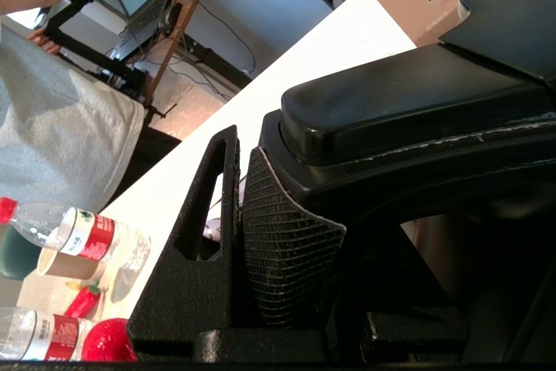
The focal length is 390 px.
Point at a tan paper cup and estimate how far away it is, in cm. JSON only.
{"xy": [56, 264], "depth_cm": 62.1}
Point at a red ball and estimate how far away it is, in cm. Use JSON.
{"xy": [107, 347], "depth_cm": 44.8}
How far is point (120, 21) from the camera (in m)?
1.64
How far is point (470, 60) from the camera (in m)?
0.09
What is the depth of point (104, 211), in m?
0.78
